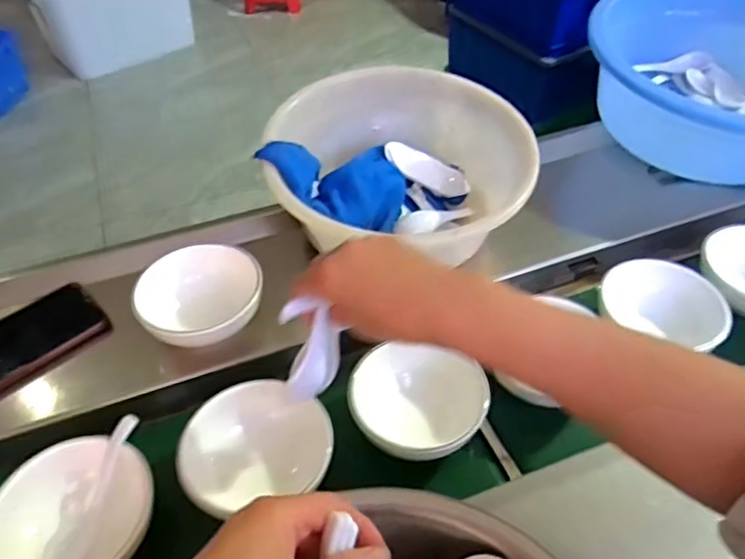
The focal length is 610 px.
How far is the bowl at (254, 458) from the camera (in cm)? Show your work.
Endpoints: (177, 449), (333, 449)
Real size ≈ 13.0 cm
Size in pixels = 333 - 177 = 156 px
Distance = focal length * real size / size in pixels = 610 * 13.0 / 156 = 50.8 cm
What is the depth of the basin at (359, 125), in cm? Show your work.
Endpoints: (261, 166), (540, 166)
Real size ≈ 29.2 cm
Size in pixels = 540 - 261 = 279 px
Distance = focal length * real size / size in pixels = 610 * 29.2 / 279 = 63.8 cm
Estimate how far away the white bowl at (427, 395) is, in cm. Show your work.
Endpoints: (347, 401), (490, 401)
Real size ≈ 12.5 cm
Size in pixels = 490 - 347 = 143 px
Distance = focal length * real size / size in pixels = 610 * 12.5 / 143 = 53.3 cm
